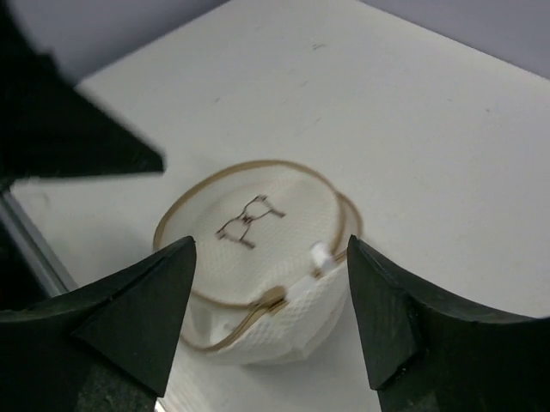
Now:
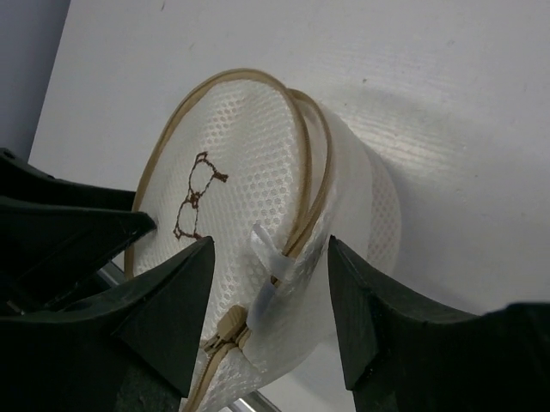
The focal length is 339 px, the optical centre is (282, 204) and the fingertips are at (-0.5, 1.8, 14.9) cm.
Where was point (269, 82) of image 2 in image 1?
[321, 181]
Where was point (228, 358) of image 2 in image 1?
[263, 317]
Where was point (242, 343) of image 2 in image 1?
[276, 311]
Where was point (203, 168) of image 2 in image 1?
[259, 205]
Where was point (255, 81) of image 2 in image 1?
[310, 176]
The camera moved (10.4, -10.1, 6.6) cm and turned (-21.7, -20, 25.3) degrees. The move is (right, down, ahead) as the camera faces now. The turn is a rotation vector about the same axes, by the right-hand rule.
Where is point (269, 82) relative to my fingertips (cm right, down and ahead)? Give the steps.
In image 1: (321, 181)
Lens distortion: small
Corrected for the turn = (321, 181) rotated by (21.7, 20, -25.3) degrees = (411, -15)
Parallax in x = 411 − 269 = 142 px
Pixels from centre = 411 − 282 = 129 px
Depth = (focal length × move right − pixels from centre × move ahead) / parallax = (339 × 10.4 − 129 × 6.6) / 142 = (3525.6 − 851.4) / 142 = 2674.2 / 142 = 18.8 cm
Right of the camera = (x − centre x) × depth / focal length = (269 − 282) × 18.8 / 339 = -0.7 cm
Down from the camera = (y − centre y) × depth / focal length = (82 − 204) × 18.8 / 339 = -6.8 cm
From the fingertips = (right, down, depth) − fingertips = (-0.7, -6.8, 18.8) − (-0.5, 1.8, 14.9) = (-0.2, -8.6, 3.9) cm
Would the fingertips close on that exact spot? no
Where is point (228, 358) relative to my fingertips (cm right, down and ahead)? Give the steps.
In image 1: (263, 317)
Lens distortion: small
Corrected for the turn = (263, 317) rotated by (21.7, 20, -25.3) degrees = (403, 161)
Parallax in y = 161 − 358 = -197 px
Pixels from centre = 161 − 204 = -43 px
Depth = (focal length × move down − pixels from centre × move ahead) / parallax = (339 × (-10.1) − (-43) × 6.6) / (-197) = (-3423.9 − (-283.8)) / (-197) = -3140.1 / (-197) = 15.9 cm
Right of the camera = (x − centre x) × depth / focal length = (228 − 282) × 15.9 / 339 = -2.5 cm
Down from the camera = (y − centre y) × depth / focal length = (358 − 204) × 15.9 / 339 = 7.2 cm
From the fingertips = (right, down, depth) − fingertips = (-2.5, 7.2, 15.9) − (-0.5, 1.8, 14.9) = (-2.0, 5.4, 1.0) cm
Would the fingertips close on that exact spot? no
